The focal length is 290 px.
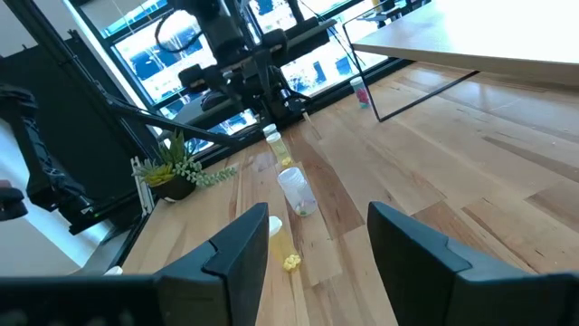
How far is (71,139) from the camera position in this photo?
1695 millimetres

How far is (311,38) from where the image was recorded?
1.03 metres

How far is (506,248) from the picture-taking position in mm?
232

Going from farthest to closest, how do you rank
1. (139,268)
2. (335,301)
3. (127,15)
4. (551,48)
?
1. (127,15)
2. (139,268)
3. (335,301)
4. (551,48)

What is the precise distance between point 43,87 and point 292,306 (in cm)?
195.5

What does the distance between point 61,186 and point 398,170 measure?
2.568ft

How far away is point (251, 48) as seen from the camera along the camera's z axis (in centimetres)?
48.8

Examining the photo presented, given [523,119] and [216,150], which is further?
[216,150]

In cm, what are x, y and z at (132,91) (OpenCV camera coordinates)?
(-157.8, -69.1, 281.2)

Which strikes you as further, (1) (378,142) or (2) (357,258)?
(1) (378,142)

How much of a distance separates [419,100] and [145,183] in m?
0.61

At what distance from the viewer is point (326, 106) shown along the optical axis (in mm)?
729

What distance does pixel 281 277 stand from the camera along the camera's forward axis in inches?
12.39

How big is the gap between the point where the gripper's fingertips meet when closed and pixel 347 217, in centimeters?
25.0

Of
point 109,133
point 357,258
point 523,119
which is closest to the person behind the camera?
point 357,258

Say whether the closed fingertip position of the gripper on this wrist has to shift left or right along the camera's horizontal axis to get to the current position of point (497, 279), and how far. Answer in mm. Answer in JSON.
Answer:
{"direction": "right", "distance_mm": 23}

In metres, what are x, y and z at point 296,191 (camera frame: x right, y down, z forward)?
(0.001, 0.035, 0.372)

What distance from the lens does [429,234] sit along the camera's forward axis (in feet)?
0.25

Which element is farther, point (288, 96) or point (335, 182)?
point (288, 96)

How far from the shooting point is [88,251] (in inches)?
106.90

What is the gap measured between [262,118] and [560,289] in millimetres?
734

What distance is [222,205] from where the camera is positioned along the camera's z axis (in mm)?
530

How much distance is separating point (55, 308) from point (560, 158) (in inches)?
14.94

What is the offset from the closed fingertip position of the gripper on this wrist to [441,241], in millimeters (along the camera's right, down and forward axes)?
(26, 1, -36)

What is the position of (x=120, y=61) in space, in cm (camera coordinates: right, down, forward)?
(-161.6, -94.4, 268.1)

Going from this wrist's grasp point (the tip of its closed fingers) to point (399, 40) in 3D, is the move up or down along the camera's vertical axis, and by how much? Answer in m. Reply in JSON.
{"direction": "up", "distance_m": 0.164}

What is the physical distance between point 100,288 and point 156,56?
311.8 centimetres
